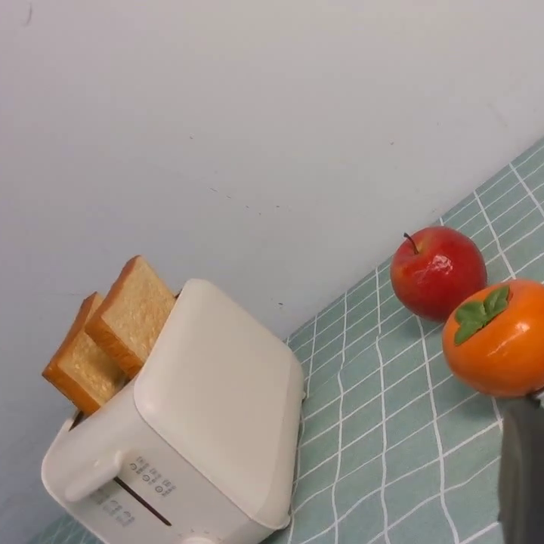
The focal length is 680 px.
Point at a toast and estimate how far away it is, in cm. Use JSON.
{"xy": [112, 332], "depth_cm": 53.1}
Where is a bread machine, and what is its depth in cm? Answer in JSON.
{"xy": [188, 430], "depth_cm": 49.3}
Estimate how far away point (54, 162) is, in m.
0.756
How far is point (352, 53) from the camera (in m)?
0.708
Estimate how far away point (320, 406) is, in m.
0.669
